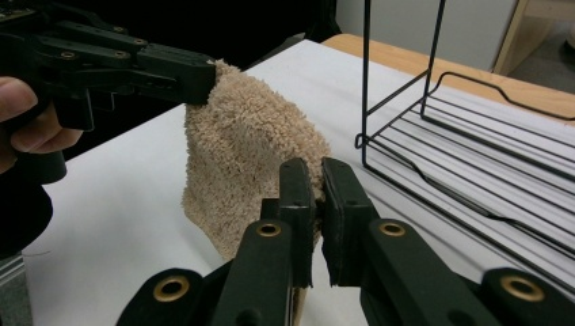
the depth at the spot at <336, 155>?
about 12.9 in
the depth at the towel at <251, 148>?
about 5.5 in
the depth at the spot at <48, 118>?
about 6.5 in
